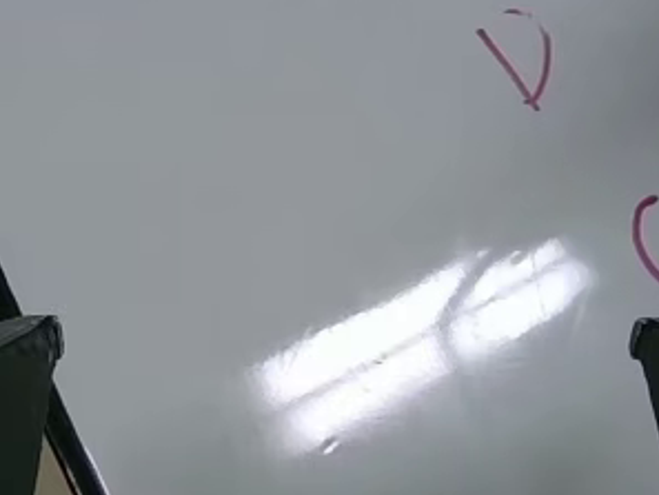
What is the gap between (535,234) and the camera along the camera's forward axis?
0.195 meters

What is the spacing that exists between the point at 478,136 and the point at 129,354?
9.3cm

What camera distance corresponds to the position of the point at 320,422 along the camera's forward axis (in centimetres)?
16.8

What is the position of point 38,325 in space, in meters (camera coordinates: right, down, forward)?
(-0.034, 0.009, 0.101)

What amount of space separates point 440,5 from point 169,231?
0.299ft

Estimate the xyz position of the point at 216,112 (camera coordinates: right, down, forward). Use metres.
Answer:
(-0.025, -0.029, 0.192)

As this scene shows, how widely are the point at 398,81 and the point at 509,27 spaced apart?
0.035 m

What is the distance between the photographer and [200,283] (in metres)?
0.175

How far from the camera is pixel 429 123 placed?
202 mm

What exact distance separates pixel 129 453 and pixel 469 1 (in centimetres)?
13.7

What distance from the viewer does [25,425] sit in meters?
0.093

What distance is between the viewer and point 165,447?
0.160 m

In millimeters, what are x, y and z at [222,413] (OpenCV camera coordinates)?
(-20, 32, 165)

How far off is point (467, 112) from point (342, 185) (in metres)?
0.037

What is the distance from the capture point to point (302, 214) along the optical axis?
0.609 feet

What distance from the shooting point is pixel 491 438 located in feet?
0.567

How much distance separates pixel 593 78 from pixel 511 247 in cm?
5.4

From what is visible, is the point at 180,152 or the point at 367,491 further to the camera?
the point at 180,152

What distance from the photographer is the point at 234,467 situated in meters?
0.161

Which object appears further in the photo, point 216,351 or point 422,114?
point 422,114

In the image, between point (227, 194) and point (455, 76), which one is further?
point (455, 76)
